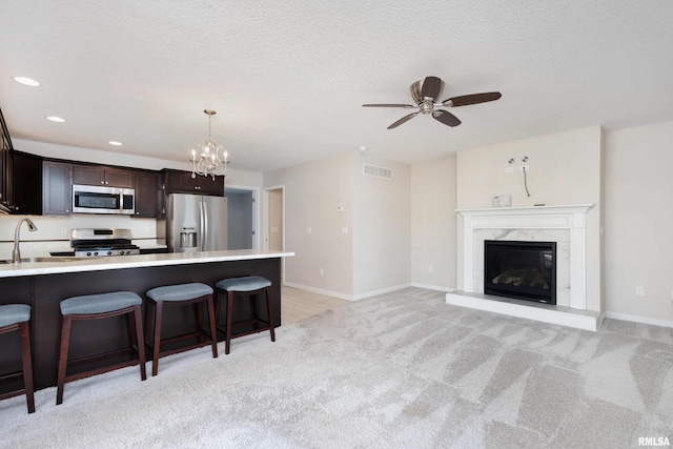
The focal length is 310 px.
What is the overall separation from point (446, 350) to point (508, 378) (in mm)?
607

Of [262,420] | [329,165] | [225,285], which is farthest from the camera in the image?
[329,165]

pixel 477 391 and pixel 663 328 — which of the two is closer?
pixel 477 391

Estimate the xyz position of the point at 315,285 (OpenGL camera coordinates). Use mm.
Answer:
(-375, -1115, -5594)

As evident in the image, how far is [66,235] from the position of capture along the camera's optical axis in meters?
4.63

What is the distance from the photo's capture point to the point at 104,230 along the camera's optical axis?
4.89 metres

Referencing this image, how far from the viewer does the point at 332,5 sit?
1.72 m

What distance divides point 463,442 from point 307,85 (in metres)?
2.78

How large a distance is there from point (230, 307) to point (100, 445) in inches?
51.4

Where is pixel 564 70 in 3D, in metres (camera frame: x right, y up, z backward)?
(1.79, 1.21, -2.41)

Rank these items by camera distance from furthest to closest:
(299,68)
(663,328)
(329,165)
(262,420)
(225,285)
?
1. (329,165)
2. (663,328)
3. (225,285)
4. (299,68)
5. (262,420)

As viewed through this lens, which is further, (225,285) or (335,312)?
(335,312)

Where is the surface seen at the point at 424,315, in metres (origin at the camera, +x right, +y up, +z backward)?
(1.17, -1.22, -4.07)

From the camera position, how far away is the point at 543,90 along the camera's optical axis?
2764 mm

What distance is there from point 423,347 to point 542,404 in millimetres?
1096

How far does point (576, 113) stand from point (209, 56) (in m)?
3.66

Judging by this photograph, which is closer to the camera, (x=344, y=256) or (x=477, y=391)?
(x=477, y=391)

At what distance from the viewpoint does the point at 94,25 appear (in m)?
1.87

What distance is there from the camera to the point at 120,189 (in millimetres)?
4840

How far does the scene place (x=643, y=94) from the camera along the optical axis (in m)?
2.84

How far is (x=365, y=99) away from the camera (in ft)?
9.68

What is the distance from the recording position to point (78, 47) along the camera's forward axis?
209cm

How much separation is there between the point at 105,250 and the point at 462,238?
5461 mm
